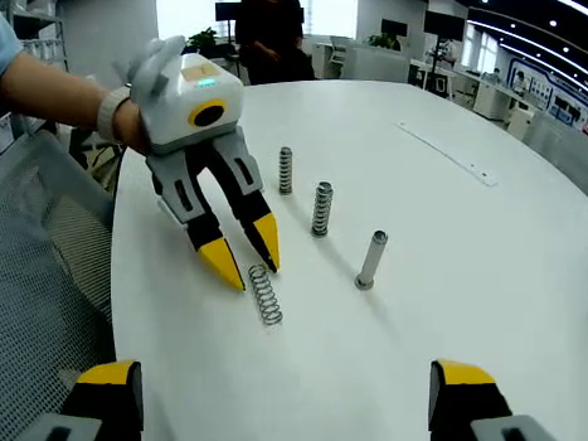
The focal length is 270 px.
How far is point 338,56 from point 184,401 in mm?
4508

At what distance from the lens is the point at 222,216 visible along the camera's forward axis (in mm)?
294

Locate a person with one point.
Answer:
[278,30]

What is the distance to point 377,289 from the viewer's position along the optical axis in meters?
0.23

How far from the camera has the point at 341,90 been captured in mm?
798

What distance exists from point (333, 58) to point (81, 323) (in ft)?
14.86

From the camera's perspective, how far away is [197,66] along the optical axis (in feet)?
0.49

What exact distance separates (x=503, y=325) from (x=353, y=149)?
0.35m

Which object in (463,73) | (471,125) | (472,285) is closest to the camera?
(472,285)

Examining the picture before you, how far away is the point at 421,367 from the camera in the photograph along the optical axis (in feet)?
0.55

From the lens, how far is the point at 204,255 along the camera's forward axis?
19.6 centimetres

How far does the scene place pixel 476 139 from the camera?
57.9cm

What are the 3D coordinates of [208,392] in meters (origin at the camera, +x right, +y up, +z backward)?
(-0.060, -0.119, -0.151)

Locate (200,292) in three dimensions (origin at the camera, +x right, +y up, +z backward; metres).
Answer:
(-0.081, -0.062, -0.215)

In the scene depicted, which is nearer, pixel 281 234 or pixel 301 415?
pixel 301 415

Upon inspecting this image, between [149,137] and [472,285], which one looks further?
[472,285]

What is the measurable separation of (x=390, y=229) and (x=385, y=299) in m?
0.10

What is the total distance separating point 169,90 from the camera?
14.1 centimetres
